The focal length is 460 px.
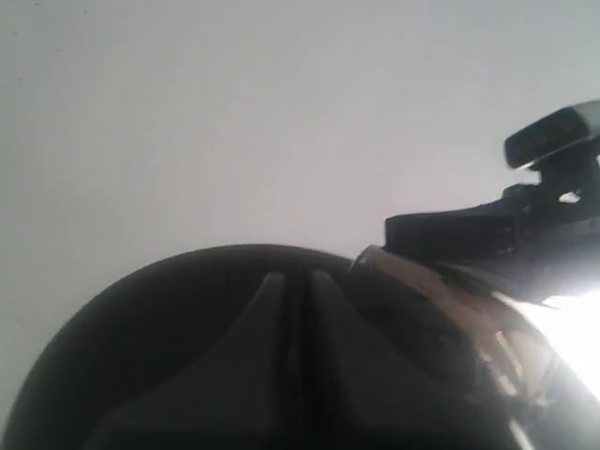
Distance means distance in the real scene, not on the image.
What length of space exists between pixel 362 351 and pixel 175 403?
0.107 ft

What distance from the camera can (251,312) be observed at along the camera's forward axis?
92 millimetres

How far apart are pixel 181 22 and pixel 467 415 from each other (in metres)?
0.279

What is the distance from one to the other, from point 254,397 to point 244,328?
2.5 cm

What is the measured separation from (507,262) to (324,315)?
0.074 metres

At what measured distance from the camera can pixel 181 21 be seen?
28.2 centimetres

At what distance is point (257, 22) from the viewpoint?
0.970ft

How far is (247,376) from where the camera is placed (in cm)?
6.8

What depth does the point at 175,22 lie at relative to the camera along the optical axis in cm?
28.1

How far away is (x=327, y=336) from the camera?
0.084 metres

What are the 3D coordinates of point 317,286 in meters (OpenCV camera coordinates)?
(0.004, 0.019, 0.105)

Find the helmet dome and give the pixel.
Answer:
(170, 319)

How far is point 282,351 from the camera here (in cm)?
8.3

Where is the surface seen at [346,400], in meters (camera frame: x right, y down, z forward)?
(0.006, 0.026, 0.061)

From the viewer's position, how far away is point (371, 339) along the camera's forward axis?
0.082 m
